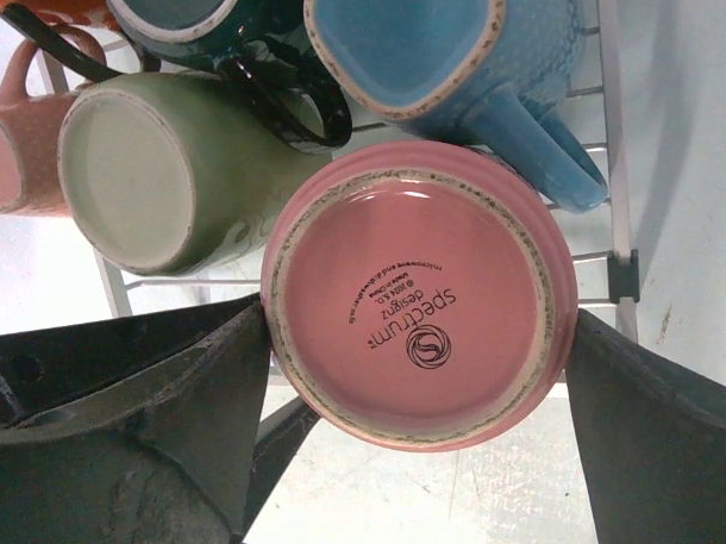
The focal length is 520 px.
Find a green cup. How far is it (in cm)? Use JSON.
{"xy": [181, 177], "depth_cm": 18.8}
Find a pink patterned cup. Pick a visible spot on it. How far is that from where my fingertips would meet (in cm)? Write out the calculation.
Where the fingertips would meet: pixel (420, 316), depth ≈ 14.9 cm
Pink patterned cup: pixel (2, 136), depth ≈ 21.4 cm
Forward = object depth - fingertip depth = 21.4 - 14.9 = 6.5 cm
Right of the fingertips ≈ -17.7 cm
Down from the fingertips ≈ -6.8 cm
Distance = sqrt(forward^2 + right^2 + down^2) = sqrt(6.5^2 + (-17.7)^2 + (-6.8)^2) = 20.0 cm
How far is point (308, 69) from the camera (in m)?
0.213
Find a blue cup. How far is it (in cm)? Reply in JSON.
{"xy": [448, 47], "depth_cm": 13.1}
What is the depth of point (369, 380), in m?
0.139
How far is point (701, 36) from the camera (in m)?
0.233
